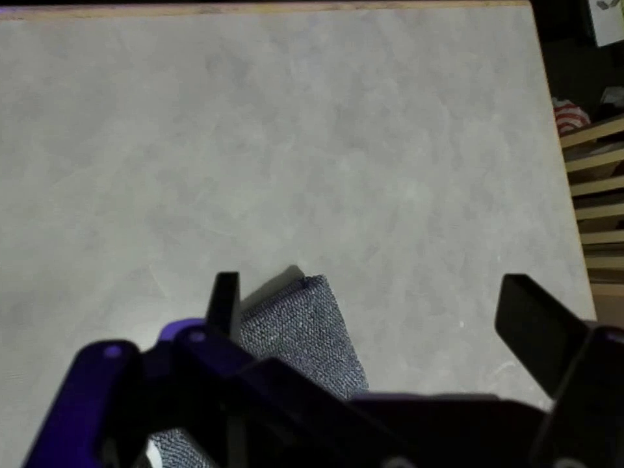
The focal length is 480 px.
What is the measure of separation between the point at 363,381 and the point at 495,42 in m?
0.534

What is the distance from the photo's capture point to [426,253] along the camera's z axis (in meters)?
0.578

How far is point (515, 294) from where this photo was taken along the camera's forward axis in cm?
15.2

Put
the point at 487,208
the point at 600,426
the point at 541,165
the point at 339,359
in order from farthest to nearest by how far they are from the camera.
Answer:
1. the point at 541,165
2. the point at 487,208
3. the point at 339,359
4. the point at 600,426

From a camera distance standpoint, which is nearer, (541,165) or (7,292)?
(7,292)

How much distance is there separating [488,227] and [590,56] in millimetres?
2775

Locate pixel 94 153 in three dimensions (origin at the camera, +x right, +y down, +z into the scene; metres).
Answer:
(-0.160, -0.059, 0.343)

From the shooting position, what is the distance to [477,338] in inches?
24.88

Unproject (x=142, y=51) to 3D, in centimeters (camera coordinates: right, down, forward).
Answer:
(-13.4, -14.5, 37.1)

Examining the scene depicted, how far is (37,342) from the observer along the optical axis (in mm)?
312

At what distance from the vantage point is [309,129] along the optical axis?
0.474 m

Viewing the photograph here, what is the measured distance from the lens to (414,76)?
583 millimetres

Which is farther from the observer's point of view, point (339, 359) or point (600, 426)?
point (339, 359)

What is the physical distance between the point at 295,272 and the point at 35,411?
0.775 feet

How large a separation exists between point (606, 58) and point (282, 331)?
10.983ft

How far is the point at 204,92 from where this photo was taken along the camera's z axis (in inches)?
15.84

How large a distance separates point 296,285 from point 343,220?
0.098 m

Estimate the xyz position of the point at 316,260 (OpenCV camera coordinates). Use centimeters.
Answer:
(0.4, 2.7, 46.9)

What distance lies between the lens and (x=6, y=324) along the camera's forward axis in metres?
0.302

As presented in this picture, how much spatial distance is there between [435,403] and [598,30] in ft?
7.407

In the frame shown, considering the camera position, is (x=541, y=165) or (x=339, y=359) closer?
(x=339, y=359)

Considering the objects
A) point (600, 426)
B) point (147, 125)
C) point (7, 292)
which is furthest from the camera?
point (147, 125)

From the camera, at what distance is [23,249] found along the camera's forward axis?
311 millimetres
